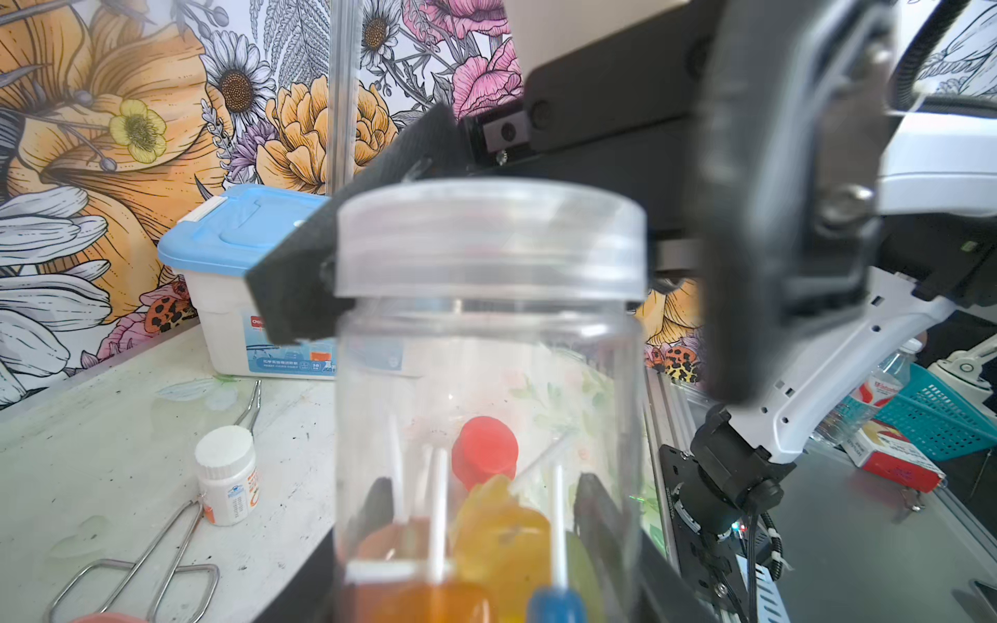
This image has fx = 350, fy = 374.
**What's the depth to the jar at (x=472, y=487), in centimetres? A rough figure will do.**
5 centimetres.

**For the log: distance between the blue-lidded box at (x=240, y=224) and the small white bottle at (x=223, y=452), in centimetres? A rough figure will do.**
27 centimetres.

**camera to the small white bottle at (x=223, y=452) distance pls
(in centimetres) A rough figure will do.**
31 centimetres.

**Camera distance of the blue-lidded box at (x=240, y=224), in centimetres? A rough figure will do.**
44 centimetres.

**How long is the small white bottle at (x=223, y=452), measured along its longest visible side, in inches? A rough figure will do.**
4 inches.

